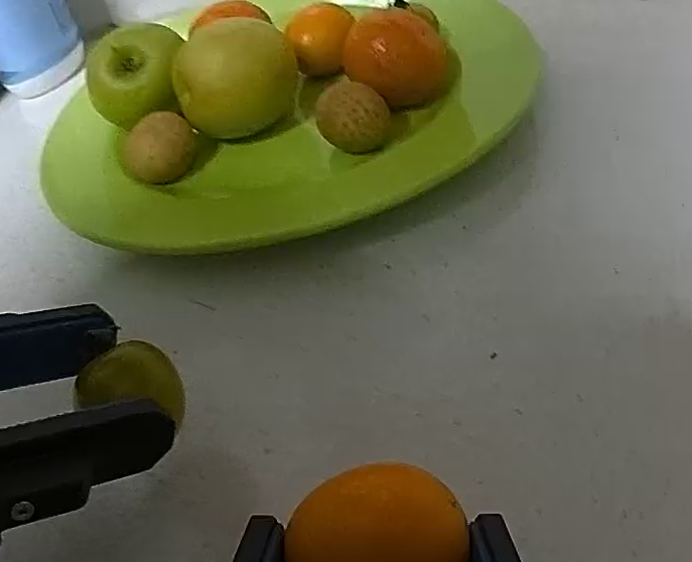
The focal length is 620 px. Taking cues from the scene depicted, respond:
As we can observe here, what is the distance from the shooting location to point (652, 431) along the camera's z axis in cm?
14.3

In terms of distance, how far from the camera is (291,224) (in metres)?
0.189

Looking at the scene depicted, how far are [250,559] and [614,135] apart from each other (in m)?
0.203

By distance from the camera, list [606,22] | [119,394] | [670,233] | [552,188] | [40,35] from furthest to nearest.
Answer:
[40,35] → [606,22] → [552,188] → [670,233] → [119,394]

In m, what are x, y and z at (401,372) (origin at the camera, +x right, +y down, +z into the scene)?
(0.015, 0.025, 0.169)

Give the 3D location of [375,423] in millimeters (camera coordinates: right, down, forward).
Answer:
(8, 37, 160)

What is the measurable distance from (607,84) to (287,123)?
5.48 inches

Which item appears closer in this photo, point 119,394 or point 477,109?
point 119,394

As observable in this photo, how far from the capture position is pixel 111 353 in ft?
0.454

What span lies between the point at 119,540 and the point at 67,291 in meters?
0.105

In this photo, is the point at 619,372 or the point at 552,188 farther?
the point at 552,188

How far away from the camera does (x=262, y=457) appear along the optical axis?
0.158 m

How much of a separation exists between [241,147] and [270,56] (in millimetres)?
40

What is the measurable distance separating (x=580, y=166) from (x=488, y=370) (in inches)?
3.74

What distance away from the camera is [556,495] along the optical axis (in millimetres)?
137

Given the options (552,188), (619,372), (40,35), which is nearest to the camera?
(619,372)

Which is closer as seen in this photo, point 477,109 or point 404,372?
point 404,372

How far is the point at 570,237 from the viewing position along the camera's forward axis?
192mm

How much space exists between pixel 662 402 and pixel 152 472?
140mm

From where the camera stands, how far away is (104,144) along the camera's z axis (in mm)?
259

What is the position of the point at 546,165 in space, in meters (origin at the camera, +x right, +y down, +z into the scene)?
(0.072, -0.043, 0.216)

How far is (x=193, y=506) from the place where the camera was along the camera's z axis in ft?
0.499

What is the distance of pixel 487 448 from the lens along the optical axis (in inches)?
5.87
